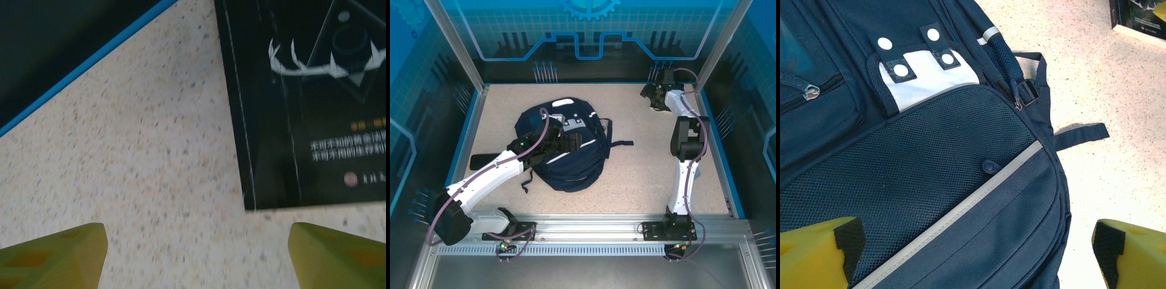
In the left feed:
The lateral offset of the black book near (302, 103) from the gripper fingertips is 6.4 cm right.
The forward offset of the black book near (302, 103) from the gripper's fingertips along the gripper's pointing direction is 7.2 cm.
